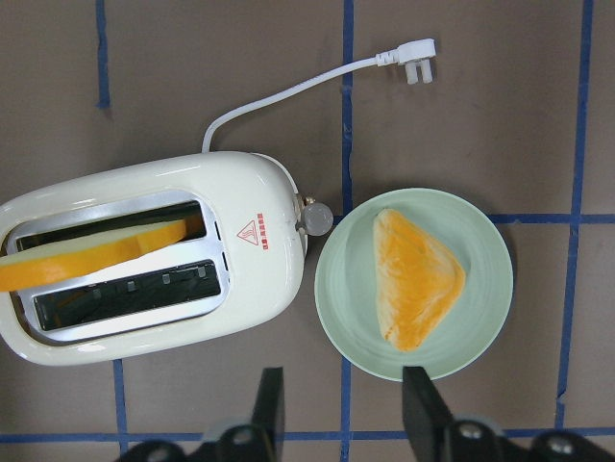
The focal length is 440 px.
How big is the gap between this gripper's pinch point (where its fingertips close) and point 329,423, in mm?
361

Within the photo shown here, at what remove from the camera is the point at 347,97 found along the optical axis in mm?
444

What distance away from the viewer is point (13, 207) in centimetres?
29.4

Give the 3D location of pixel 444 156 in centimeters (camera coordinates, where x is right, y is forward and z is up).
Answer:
(13.4, 45.2, 7.3)

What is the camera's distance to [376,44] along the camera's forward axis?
1.437ft

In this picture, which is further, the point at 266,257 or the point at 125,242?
the point at 266,257

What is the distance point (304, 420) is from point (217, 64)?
384 mm

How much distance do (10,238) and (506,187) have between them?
436mm

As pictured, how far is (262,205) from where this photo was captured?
29.8cm

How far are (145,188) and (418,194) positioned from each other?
26.1 centimetres

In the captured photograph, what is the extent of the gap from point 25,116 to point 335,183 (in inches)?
12.54

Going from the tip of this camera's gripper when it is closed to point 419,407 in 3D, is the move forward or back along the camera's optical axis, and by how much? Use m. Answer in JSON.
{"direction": "back", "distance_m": 0.031}

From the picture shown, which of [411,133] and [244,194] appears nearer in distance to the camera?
[244,194]

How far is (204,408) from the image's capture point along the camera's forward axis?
0.483 m

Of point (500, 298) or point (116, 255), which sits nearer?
point (116, 255)

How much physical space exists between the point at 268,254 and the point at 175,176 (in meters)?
0.081

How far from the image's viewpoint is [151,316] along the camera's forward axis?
12.15 inches

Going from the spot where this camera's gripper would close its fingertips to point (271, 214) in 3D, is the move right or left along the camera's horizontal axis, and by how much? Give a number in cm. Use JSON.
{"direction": "left", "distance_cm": 3.9}

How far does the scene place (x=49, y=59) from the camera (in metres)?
0.436

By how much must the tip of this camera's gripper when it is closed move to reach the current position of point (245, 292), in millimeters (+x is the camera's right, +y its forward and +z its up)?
(-57, 146, 16)

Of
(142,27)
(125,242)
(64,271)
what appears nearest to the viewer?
(64,271)

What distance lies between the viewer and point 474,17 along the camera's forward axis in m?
0.435

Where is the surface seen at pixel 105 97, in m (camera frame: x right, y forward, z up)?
(-0.207, 0.441, 0.130)

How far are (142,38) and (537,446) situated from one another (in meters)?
0.463

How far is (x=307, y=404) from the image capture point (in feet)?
1.584

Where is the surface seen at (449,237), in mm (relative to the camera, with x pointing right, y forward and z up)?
(140, 458, -9)

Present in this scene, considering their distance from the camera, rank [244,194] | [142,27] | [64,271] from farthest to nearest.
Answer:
1. [142,27]
2. [244,194]
3. [64,271]
